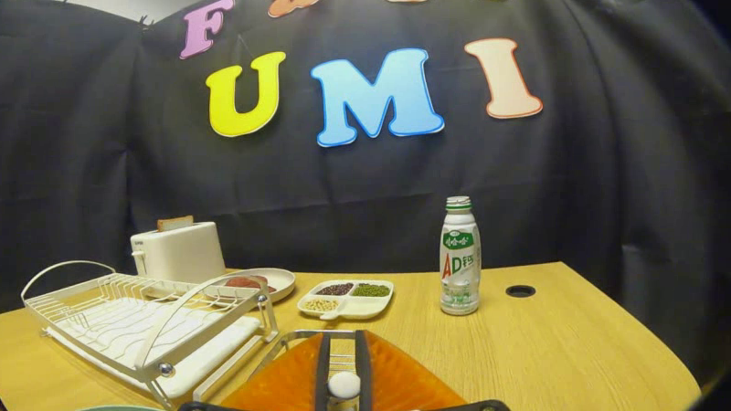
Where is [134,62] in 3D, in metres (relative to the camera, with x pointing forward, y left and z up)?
(0.882, 1.011, 0.762)

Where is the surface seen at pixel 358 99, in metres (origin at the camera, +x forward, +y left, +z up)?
(0.780, 0.016, 0.338)

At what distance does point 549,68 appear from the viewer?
0.65 m

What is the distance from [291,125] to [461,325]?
0.73m

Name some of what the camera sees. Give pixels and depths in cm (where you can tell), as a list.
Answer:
- bottle (460, 257): 39.8 cm
- spoon (330, 315): 41.4 cm
- white dish rack (146, 325)
- small dish (265, 281)
- table (576, 353): 23.3 cm
- orange basket (411, 380)

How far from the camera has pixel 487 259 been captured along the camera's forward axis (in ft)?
2.36

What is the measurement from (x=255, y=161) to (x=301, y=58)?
39.4cm

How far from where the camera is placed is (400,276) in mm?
640

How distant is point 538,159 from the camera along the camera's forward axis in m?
0.68

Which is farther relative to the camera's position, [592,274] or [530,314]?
[592,274]

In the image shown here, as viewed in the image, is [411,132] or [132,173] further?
[132,173]

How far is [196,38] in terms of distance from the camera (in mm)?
867

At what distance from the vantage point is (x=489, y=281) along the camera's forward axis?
53.6 cm

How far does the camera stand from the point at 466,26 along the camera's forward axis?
2.317 ft

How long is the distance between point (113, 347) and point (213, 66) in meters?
1.02

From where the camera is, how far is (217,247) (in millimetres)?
680

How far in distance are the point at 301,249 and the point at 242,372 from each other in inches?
21.92

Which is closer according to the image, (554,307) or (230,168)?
(554,307)
